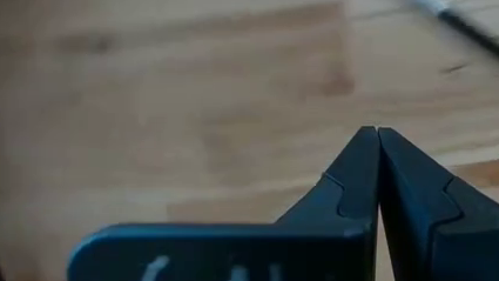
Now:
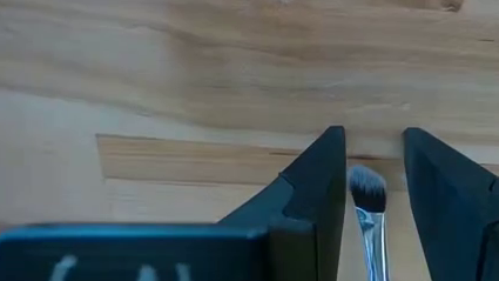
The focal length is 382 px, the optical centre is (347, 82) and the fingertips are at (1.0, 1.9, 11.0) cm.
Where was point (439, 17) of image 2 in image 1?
[345, 96]
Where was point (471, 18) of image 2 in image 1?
[362, 93]
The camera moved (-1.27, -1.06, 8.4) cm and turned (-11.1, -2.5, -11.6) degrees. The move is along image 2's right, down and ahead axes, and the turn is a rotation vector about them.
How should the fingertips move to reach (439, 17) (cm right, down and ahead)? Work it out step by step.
Same point in image 1: (345, 96)
Lens distortion: small
Without the rotation = (345, 96) rotated by (11.1, 2.5, 11.6) degrees = (366, 23)
Shift in x = 366 − 439 = -73 px
Pixels from centre = 366 − 347 = 19 px
Depth = (focal length × move right − pixels from centre × move ahead) / shift = (382 × (-1.27) − 19 × 8.4) / (-73) = (-485.14 − 159.6) / (-73) = -644.74 / (-73) = 8.8 cm
Right of the camera = (x − centre x) × depth / focal length = (439 − 347) × 8.8 / 382 = 2.1 cm
Down from the camera = (y − centre y) × depth / focal length = (17 − 82) × 8.8 / 382 = -1.5 cm
From the fingertips = (right, down, depth) − fingertips = (2.1, -1.5, 8.8) − (1.0, 1.9, 11.0) = (1.1, -3.4, -2.2) cm
Between the fingers? no
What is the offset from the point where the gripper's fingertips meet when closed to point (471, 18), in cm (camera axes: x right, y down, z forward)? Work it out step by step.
Same point in image 1: (362, 93)
Lens distortion: small
Without the rotation = (362, 93) rotated by (11.1, 2.5, 11.6) degrees = (384, 23)
Shift in x = 384 − 471 = -87 px
Pixels from centre = 384 − 347 = 37 px
Depth = (focal length × move right − pixels from centre × move ahead) / shift = (382 × (-1.27) − 37 × 8.4) / (-87) = (-485.14 − 310.8) / (-87) = -795.94 / (-87) = 9.1 cm
Right of the camera = (x − centre x) × depth / focal length = (471 − 347) × 9.1 / 382 = 3.0 cm
Down from the camera = (y − centre y) × depth / focal length = (18 − 82) × 9.1 / 382 = -1.5 cm
From the fingertips = (right, down, depth) − fingertips = (3.0, -1.5, 9.1) − (1.0, 1.9, 11.0) = (2.0, -3.4, -1.9) cm
Between the fingers? no
